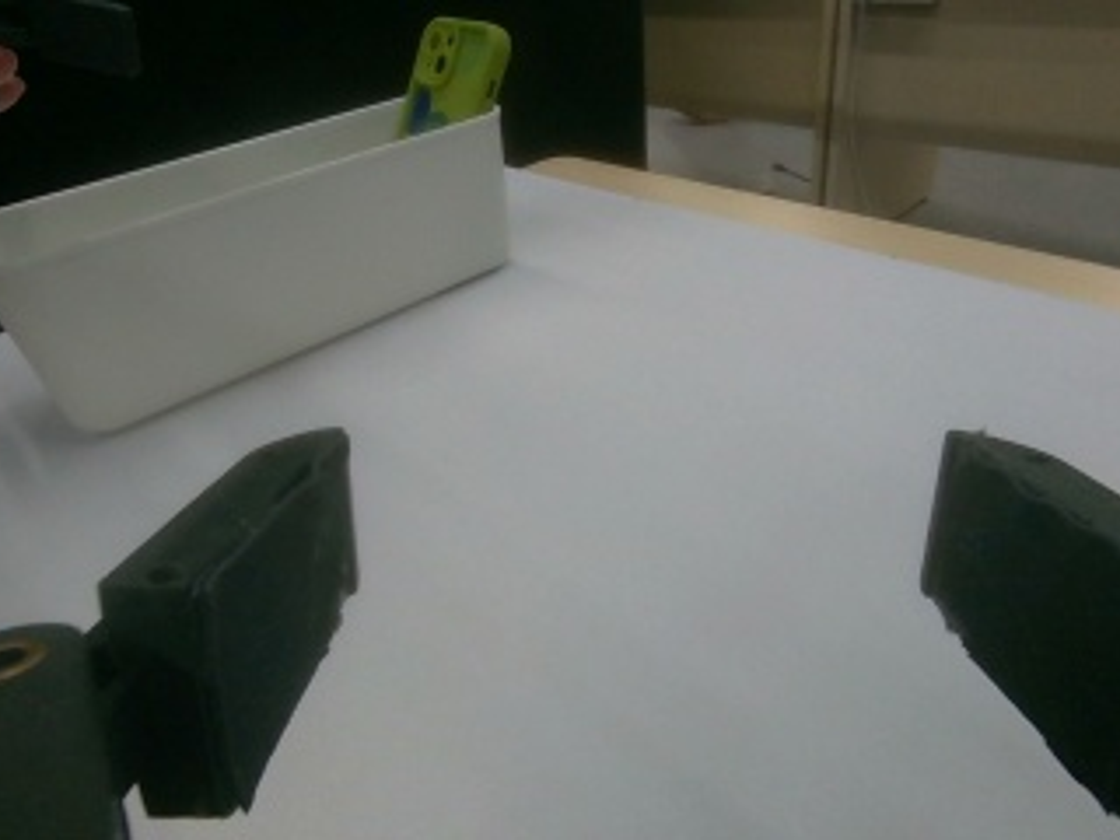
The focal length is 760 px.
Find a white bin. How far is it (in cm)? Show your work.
Location: (162, 274)
Edges: (11, 331), (503, 195)
Apparent size = √((503 − 11)² + (331 − 195)²) = 510 px
Actual size ≈ 25.5 cm
Distance = focal length × actual size ÷ apparent size = 760 × 25.5 ÷ 510 = 38.0 cm
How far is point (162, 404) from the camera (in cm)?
37.7
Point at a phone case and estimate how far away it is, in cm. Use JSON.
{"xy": [463, 57], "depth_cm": 44.4}
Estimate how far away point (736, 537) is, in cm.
27.3
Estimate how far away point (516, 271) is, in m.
0.478
